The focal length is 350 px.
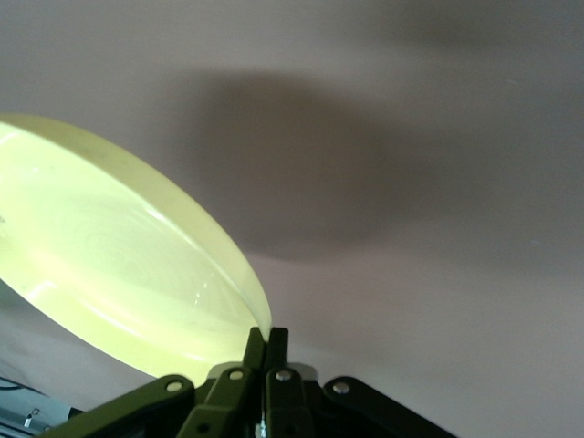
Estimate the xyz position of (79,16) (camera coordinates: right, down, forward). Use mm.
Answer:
(-174, -165, 284)

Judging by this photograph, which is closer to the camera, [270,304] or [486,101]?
[486,101]

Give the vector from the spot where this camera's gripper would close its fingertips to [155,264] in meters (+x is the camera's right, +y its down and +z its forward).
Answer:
(-0.059, -0.038, 0.013)

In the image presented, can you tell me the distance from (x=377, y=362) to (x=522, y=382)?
6.13 inches

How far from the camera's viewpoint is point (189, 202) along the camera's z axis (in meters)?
0.126

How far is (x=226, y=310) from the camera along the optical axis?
18.0 cm

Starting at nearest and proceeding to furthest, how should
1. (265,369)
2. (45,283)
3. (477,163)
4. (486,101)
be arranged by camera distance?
(265,369) → (45,283) → (486,101) → (477,163)

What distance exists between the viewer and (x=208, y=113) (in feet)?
0.989

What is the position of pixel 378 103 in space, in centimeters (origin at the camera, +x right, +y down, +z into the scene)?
(6.1, -8.6, 25.8)

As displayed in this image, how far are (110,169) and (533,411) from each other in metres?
0.504

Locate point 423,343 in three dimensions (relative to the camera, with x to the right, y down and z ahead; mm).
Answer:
(144, 137, 390)

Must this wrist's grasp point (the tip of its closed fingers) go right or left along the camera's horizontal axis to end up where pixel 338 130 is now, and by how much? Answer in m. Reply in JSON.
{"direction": "right", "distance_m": 0.045}

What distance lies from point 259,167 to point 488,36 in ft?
0.637

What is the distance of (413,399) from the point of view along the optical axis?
0.458 metres

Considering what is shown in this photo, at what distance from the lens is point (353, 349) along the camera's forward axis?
431 mm

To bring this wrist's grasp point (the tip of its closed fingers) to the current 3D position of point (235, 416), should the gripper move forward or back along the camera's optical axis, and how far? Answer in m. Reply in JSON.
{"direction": "back", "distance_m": 0.071}

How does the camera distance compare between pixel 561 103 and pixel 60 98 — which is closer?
pixel 561 103

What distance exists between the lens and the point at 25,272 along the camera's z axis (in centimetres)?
20.3

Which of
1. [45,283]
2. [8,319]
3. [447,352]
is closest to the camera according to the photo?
[45,283]

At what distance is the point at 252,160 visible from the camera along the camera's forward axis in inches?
12.43

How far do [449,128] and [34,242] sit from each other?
27.6 cm

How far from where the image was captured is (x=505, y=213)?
278mm

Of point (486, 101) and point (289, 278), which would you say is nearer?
point (486, 101)

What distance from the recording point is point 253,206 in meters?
0.346

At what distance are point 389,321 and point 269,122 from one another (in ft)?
0.810

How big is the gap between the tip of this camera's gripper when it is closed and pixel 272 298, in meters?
0.257

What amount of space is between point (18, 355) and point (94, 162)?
3.087ft
